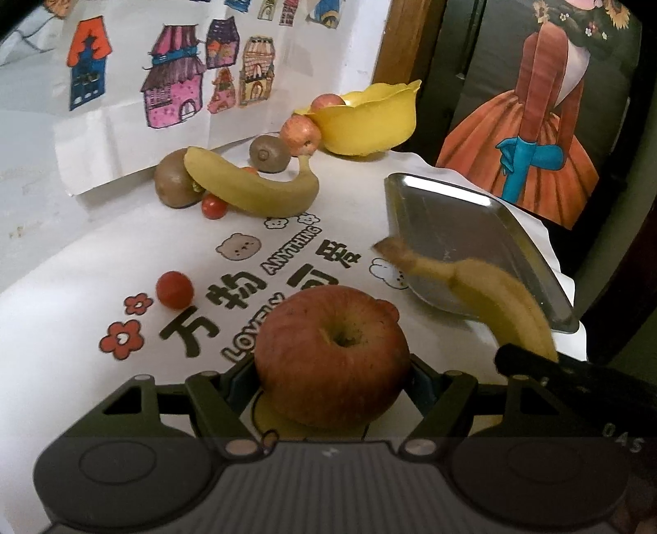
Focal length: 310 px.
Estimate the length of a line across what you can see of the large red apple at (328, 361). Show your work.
Real size ~ 6.6 cm
Opposite edges: (254, 360), (411, 363)
Size in the image = sqrt((411 - 254)**2 + (363 - 360)**2) = 157 px
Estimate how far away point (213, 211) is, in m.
0.265
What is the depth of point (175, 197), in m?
0.258
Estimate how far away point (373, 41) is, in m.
0.494
